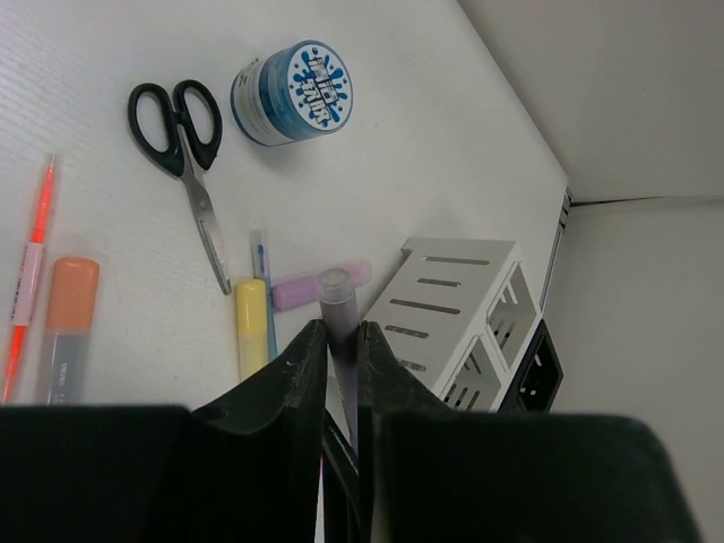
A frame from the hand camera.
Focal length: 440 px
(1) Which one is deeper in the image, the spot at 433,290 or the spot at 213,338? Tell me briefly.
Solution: I think the spot at 433,290.
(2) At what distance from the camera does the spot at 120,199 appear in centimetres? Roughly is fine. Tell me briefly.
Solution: Roughly 29 centimetres from the viewpoint.
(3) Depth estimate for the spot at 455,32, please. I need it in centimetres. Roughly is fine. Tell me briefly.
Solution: Close to 54 centimetres.
